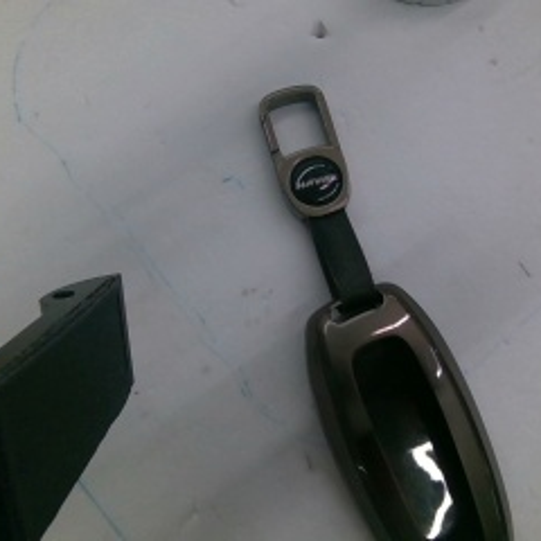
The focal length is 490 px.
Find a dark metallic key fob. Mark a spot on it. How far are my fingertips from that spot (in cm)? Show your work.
Where the fingertips would meet: pixel (346, 303), depth ≈ 11.4 cm
Dark metallic key fob: pixel (402, 422), depth ≈ 13.0 cm
Ahead = object depth − fingertip depth = 13.0 − 11.4 = 1.6 cm
Right of the fingertips ≈ 1.6 cm
Down from the fingertips ≈ 3.3 cm
Straight-line distance = √(ahead² + right² + down²) = √(1.6² + 1.6² + 3.3²) = 4.0 cm
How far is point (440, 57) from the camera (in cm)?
16.3
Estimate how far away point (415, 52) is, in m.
0.162
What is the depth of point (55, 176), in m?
0.150
